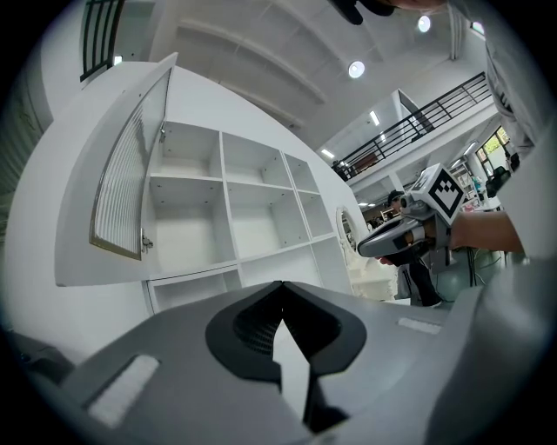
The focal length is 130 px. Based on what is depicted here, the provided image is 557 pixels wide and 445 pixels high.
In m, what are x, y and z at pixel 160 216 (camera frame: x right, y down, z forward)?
(-0.525, -0.017, 0.463)

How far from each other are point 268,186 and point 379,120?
6388mm

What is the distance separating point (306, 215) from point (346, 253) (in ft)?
2.451

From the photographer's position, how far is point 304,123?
4379mm

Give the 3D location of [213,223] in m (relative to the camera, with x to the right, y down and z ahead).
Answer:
(-0.317, 0.015, 0.592)

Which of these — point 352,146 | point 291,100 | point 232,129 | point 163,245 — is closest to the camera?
point 163,245

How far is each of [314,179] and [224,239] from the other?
76.8 centimetres

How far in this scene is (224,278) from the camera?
53.3 centimetres

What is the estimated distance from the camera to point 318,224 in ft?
3.045

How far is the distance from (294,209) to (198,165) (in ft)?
2.030

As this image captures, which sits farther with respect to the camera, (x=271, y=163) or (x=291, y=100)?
(x=291, y=100)

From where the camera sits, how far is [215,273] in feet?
1.161

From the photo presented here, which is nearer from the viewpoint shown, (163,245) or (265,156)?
(163,245)

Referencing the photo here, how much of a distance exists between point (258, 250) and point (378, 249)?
0.630 metres

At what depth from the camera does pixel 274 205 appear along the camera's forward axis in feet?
2.815

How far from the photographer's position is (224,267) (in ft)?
1.226

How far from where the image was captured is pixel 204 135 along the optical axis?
53.9 cm

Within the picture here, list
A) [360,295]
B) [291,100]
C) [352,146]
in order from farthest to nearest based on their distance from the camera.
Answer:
1. [352,146]
2. [291,100]
3. [360,295]

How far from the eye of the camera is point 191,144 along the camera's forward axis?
558 mm

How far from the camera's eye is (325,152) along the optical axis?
5090 mm

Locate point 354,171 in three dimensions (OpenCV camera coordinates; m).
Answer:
(2.515, -1.649, 3.897)

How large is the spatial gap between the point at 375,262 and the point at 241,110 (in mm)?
2278

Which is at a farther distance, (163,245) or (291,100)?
(291,100)
